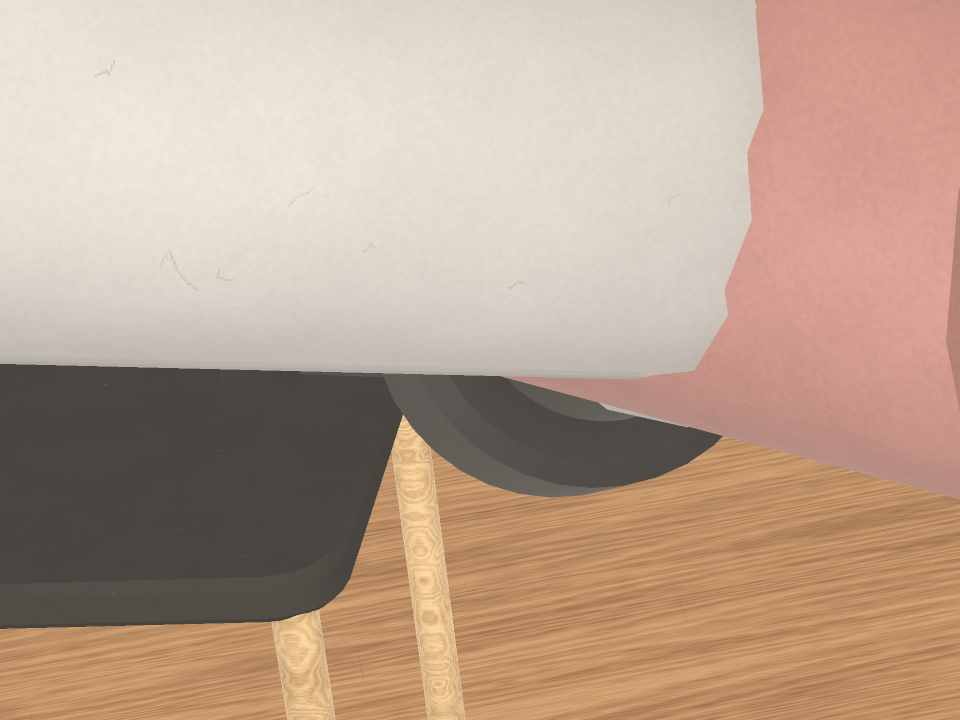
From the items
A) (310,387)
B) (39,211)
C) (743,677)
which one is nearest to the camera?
(39,211)

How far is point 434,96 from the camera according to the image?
0.284 m

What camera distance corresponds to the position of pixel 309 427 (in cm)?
171.7

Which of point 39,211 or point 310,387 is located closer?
point 39,211

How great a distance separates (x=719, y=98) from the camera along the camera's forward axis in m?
0.298

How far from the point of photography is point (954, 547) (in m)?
2.400

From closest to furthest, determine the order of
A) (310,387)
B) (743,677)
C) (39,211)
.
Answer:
(39,211) → (310,387) → (743,677)

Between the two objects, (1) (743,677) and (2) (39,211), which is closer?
(2) (39,211)

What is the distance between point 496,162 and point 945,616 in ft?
6.770

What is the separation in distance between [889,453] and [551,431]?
0.151m

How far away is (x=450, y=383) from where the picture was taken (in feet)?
1.493

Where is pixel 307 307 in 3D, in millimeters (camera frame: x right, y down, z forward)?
(-18, -6, 288)

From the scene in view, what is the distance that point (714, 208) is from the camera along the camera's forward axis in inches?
11.79

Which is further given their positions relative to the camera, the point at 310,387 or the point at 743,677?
the point at 743,677

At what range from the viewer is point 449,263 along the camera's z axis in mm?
290

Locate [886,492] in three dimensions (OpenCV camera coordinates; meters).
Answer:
(0.371, 0.121, 2.500)

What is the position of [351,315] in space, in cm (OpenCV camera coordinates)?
(-1.4, -0.5, 29.1)

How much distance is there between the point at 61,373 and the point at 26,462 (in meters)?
0.126

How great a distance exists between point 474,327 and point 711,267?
2.7cm

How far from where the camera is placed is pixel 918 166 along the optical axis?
0.944ft

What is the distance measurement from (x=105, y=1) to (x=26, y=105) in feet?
0.045

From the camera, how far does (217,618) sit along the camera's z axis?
1.563 m

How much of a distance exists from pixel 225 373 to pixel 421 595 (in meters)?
1.510
